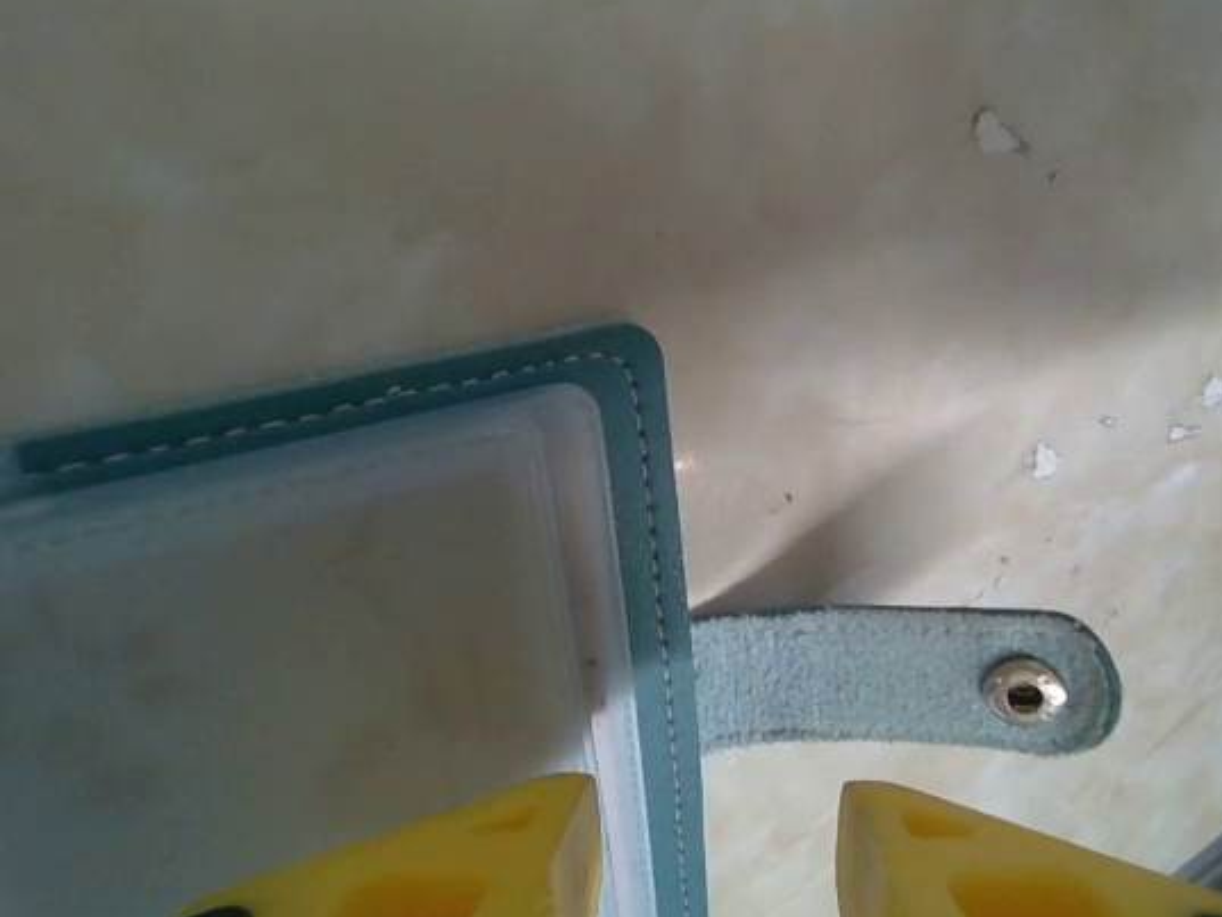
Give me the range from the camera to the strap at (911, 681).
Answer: Maybe 118 millimetres.
